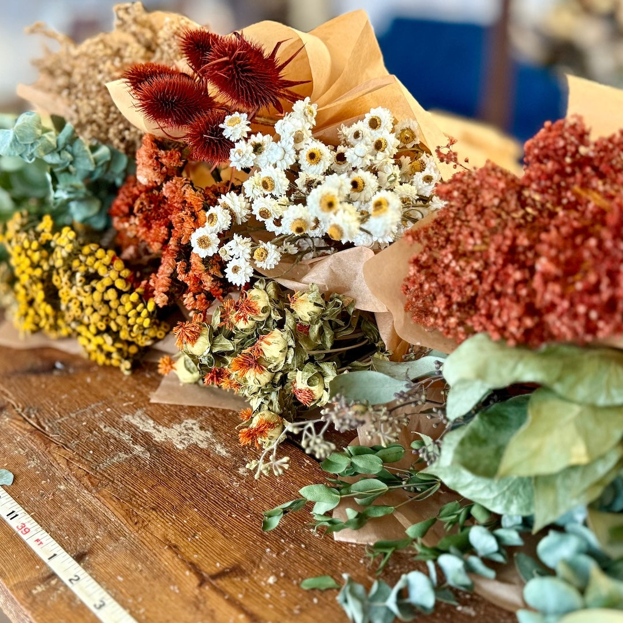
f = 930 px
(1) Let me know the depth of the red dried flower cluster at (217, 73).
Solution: 612mm
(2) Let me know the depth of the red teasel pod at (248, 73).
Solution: 611mm
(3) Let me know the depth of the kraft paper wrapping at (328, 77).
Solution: 688mm
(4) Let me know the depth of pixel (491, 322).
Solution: 529mm
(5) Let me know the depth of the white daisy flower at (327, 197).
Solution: 584mm
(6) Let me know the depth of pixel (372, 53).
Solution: 700mm
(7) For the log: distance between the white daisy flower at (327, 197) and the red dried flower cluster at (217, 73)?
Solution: 115mm
